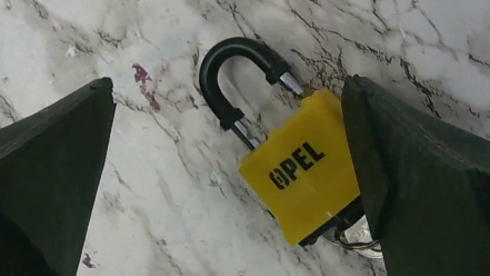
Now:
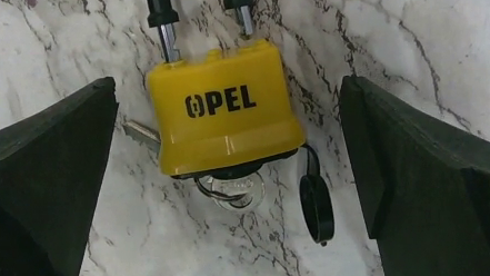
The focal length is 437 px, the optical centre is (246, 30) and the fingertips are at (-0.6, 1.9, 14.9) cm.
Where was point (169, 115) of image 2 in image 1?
[267, 194]
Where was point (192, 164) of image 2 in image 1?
[303, 228]
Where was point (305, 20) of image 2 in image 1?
[372, 75]
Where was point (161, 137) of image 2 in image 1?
[272, 212]
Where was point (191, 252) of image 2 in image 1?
out of view
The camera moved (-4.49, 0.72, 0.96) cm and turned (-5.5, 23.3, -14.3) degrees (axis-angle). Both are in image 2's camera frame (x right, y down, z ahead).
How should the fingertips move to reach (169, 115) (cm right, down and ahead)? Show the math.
Same point in image 1: (267, 194)
Lens distortion: small
With the camera's turn undone = (267, 194) rotated by (5.5, -23.3, 14.3) degrees = (47, 136)
Shift in x = 47 − 169 = -122 px
Pixels from centre = 47 − 246 = -199 px
Depth = (focal length × move right − pixels from centre × move ahead) / shift = (437 × (-4.49) − (-199) × 0.96) / (-122) = (-1962.13 − (-191.04)) / (-122) = -1771.09 / (-122) = 14.5 cm
Right of the camera = (x − centre x) × depth / focal length = (169 − 246) × 14.5 / 437 = -2.6 cm
Down from the camera = (y − centre y) × depth / focal length = (115 − 30) × 14.5 / 437 = 2.8 cm
From the fingertips = (right, down, depth) − fingertips = (-2.6, 2.8, 14.5) − (-0.6, 1.9, 14.9) = (-2.0, 0.9, -0.4) cm
Between the fingers? yes
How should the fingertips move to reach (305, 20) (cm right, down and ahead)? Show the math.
Same point in image 1: (372, 75)
Lens distortion: small
With the camera's turn undone = (372, 75) rotated by (5.5, -23.3, 14.3) degrees = (183, 39)
Shift in x = 183 − 305 = -122 px
Pixels from centre = 183 − 246 = -63 px
Depth = (focal length × move right − pixels from centre × move ahead) / shift = (437 × (-4.49) − (-63) × 0.96) / (-122) = (-1962.13 − (-60.48)) / (-122) = -1901.65 / (-122) = 15.6 cm
Right of the camera = (x − centre x) × depth / focal length = (305 − 246) × 15.6 / 437 = 2.1 cm
Down from the camera = (y − centre y) × depth / focal length = (20 − 30) × 15.6 / 437 = -0.4 cm
From the fingertips = (right, down, depth) − fingertips = (2.1, -0.4, 15.6) − (-0.6, 1.9, 14.9) = (2.7, -2.3, 0.7) cm
Between the fingers? no
